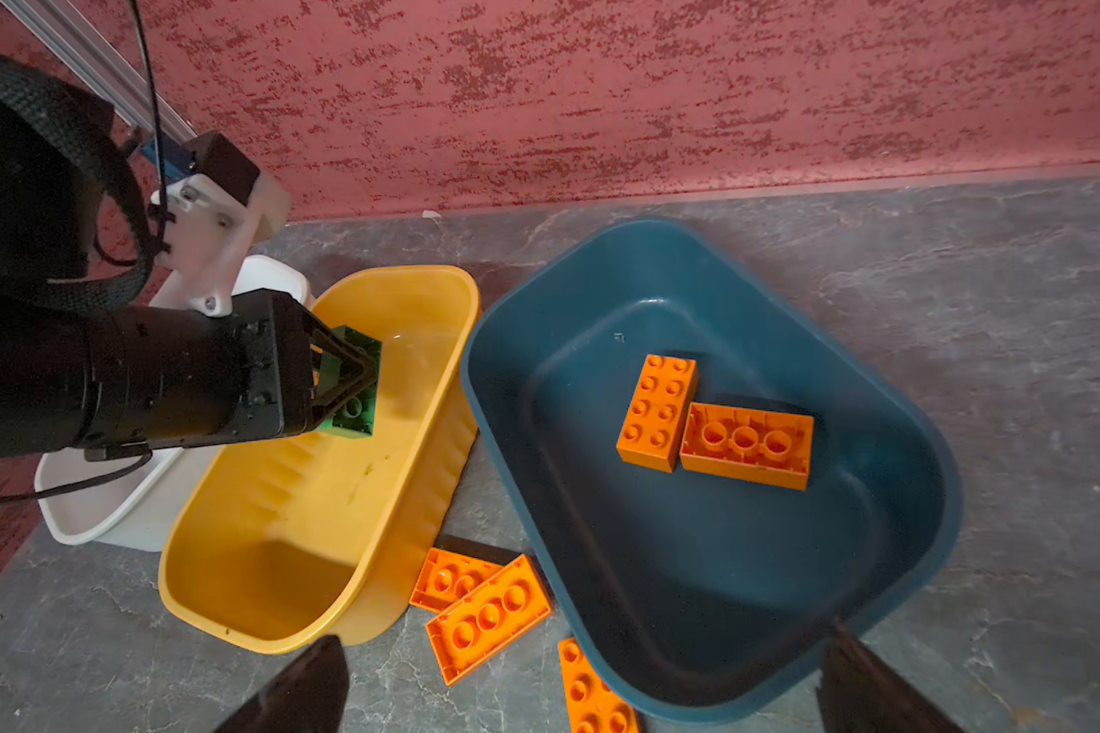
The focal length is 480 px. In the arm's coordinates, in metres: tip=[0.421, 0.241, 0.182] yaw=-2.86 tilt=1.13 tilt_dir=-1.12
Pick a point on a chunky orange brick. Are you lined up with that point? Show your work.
Chunky orange brick: pixel (652, 428)
Spot straight below the gripper: (666, 710)
Gap right in the image ≈ 0.000 m
Gap up in the image ≈ 0.133 m
Image right, in the arm's axes = (cos(yaw), sin(yaw)) = (cos(-2.86), sin(-2.86)) = (-0.961, -0.278)
Image up, in the arm's axes = (-sin(yaw), cos(yaw)) = (0.278, -0.961)
Move = gap right * image right + gap up * image up = 0.000 * (-0.961, -0.278) + 0.133 * (0.278, -0.961) = (0.037, -0.128) m
Target = tip + move = (0.421, 0.241) + (0.037, -0.128) = (0.458, 0.113) m
Length of the move = sqrt(0.037^2 + (-0.128)^2) = 0.133 m
Lined up (within 0.02 m)? 0.133 >= 0.02, so no
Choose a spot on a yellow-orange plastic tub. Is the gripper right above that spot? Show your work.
Yellow-orange plastic tub: pixel (309, 523)
Spot straight below the gripper: (666, 710)
Gap right in the image ≈ -0.259 m
Gap up in the image ≈ 0.123 m
Image right, in the arm's axes = (cos(yaw), sin(yaw)) = (cos(-2.86), sin(-2.86)) = (-0.961, -0.278)
Image up, in the arm's axes = (-sin(yaw), cos(yaw)) = (0.278, -0.961)
Move = gap right * image right + gap up * image up = -0.259 * (-0.961, -0.278) + 0.123 * (0.278, -0.961) = (0.283, -0.046) m
Target = tip + move = (0.421, 0.241) + (0.283, -0.046) = (0.704, 0.195) m
Length of the move = sqrt(0.283^2 + (-0.046)^2) = 0.287 m
Lined up (within 0.02 m)? 0.287 >= 0.02, so no
